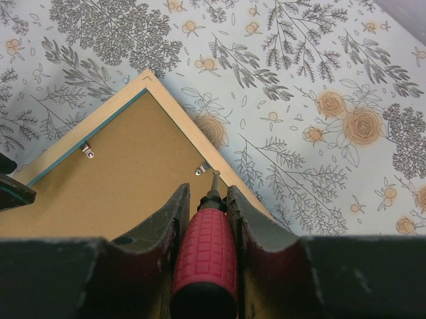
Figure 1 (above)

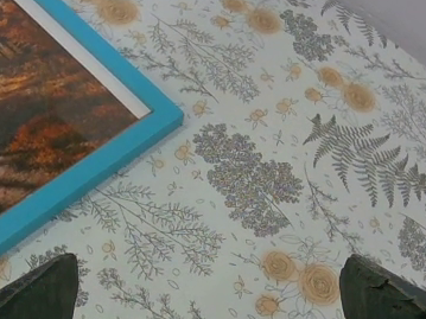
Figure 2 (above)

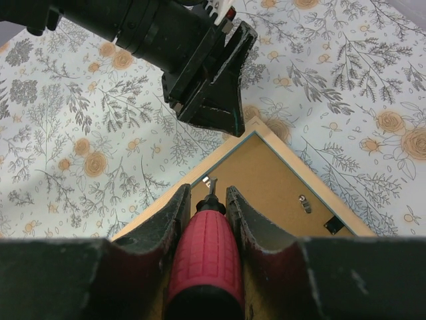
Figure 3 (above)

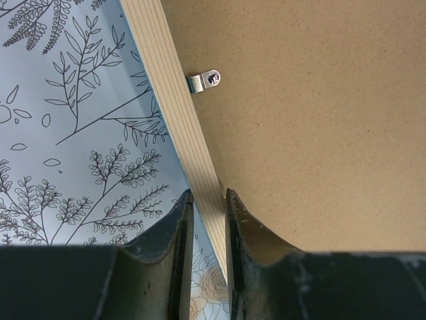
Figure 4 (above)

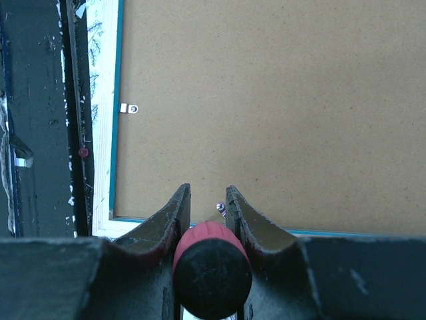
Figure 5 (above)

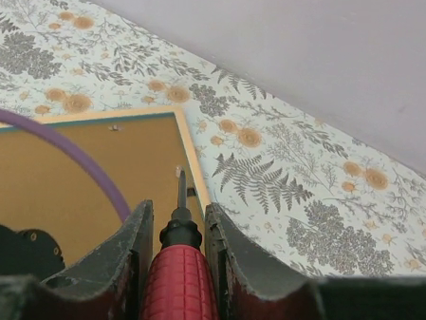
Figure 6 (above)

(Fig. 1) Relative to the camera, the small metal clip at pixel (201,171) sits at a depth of 11 inches.
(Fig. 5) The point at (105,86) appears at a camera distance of 9 inches.
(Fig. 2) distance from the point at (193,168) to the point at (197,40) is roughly 7 inches
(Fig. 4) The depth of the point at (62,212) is 6 inches.
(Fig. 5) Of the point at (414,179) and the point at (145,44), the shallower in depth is the point at (414,179).
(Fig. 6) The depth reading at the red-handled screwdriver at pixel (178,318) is 4 inches.
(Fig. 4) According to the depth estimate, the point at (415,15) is 6 inches from the camera.
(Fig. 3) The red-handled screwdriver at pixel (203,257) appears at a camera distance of 3 inches.
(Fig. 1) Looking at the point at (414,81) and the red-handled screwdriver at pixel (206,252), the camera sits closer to the red-handled screwdriver at pixel (206,252).
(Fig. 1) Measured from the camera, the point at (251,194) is 10 inches away.
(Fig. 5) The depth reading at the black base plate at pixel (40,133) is 10 inches.
